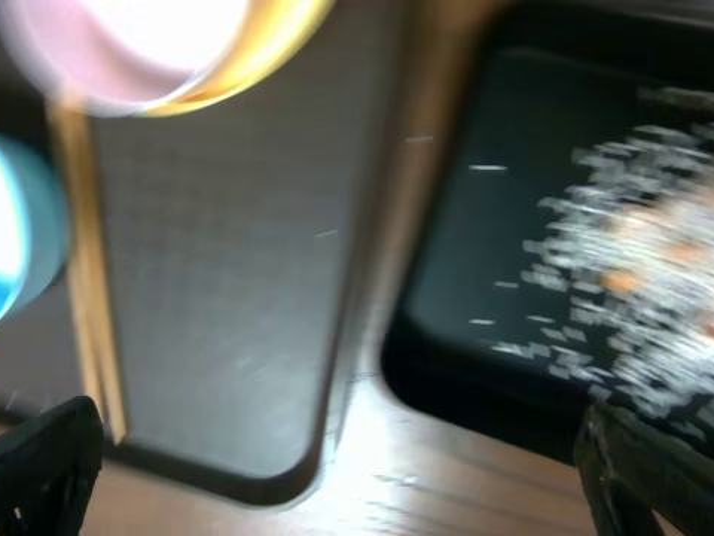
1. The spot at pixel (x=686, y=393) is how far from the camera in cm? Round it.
25
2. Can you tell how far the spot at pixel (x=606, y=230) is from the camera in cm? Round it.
24
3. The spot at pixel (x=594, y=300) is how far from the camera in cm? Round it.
25
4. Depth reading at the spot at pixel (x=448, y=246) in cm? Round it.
25
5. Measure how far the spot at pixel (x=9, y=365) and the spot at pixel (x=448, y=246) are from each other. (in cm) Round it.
29
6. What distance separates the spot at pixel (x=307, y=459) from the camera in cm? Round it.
29
